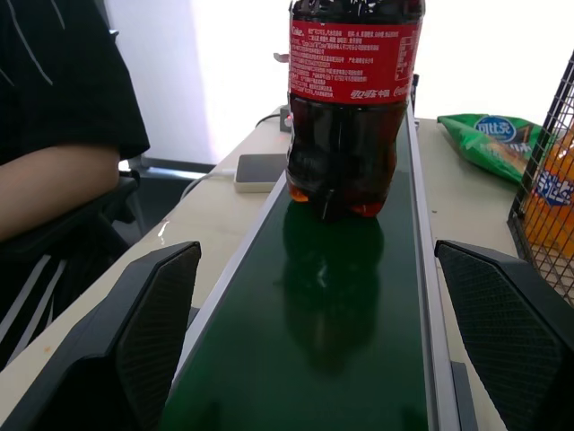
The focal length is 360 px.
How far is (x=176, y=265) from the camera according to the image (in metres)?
0.083

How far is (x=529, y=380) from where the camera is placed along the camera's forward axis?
6.3cm

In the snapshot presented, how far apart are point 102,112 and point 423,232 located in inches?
18.25

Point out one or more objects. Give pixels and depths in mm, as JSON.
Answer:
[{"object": "person", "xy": [54, 135], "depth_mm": 448}]

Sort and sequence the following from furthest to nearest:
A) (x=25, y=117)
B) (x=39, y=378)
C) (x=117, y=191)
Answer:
1. (x=117, y=191)
2. (x=25, y=117)
3. (x=39, y=378)

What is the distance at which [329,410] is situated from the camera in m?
0.106

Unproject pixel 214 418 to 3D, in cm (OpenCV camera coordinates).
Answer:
(-2.1, 6.0, 10.4)

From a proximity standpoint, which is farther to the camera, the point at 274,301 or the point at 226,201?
the point at 226,201

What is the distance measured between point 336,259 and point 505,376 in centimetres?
10.1

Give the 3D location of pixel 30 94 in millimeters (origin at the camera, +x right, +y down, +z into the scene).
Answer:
(-318, -152, 434)

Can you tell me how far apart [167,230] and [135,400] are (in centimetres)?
28.2

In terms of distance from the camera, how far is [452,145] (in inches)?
19.68

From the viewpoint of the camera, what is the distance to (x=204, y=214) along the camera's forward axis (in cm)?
35.0

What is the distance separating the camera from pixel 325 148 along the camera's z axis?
0.188 meters

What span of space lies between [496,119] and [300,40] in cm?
46.0

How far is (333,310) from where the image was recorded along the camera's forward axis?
14.1 centimetres

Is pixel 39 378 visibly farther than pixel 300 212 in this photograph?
No

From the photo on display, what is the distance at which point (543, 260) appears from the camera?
0.279 metres
